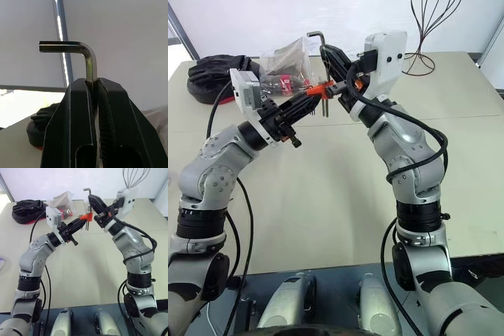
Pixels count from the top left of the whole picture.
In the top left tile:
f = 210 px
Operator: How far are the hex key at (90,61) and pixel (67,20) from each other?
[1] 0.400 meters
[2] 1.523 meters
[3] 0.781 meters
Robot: 3
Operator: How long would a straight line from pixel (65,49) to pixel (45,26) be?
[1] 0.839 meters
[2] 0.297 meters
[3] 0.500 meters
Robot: 1
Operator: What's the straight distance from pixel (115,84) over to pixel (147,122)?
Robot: 0.022 meters
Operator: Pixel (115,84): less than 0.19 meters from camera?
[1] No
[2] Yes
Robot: 2
